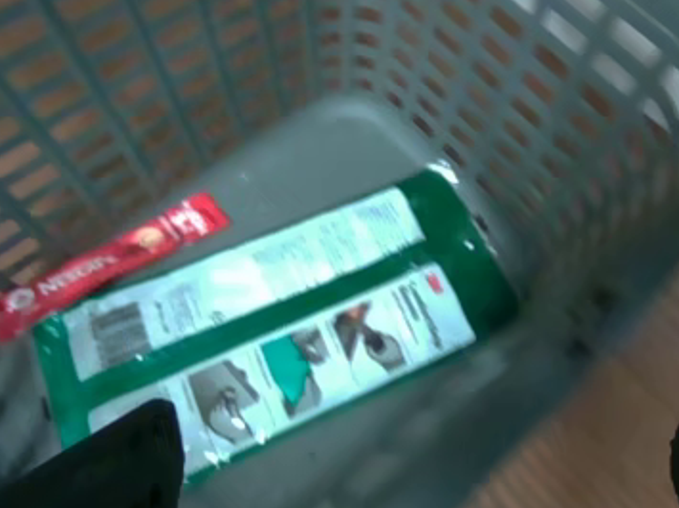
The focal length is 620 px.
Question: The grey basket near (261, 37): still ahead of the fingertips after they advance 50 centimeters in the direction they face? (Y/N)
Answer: N

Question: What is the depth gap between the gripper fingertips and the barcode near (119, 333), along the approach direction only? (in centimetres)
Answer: 25.6 centimeters

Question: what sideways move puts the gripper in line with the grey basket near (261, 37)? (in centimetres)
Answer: Left: 11.3 centimeters

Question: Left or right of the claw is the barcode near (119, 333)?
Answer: Left

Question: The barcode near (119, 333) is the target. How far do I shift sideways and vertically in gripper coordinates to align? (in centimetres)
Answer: Left: 20.4 centimeters and down: 17.3 centimeters

